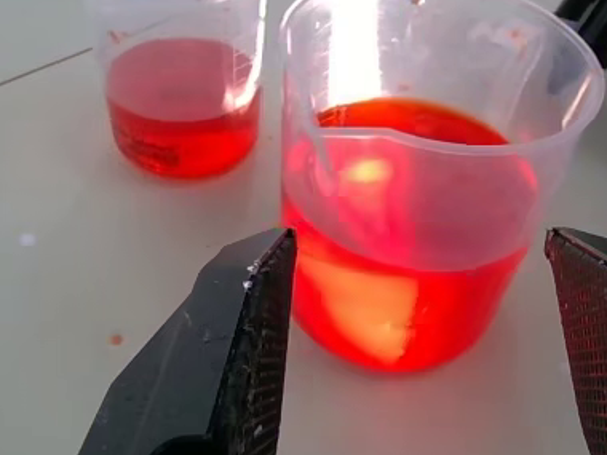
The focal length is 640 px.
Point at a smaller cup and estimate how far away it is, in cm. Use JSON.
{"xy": [184, 91], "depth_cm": 24.9}
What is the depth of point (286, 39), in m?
0.185
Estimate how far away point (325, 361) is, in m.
0.219
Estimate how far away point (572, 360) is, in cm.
9.8
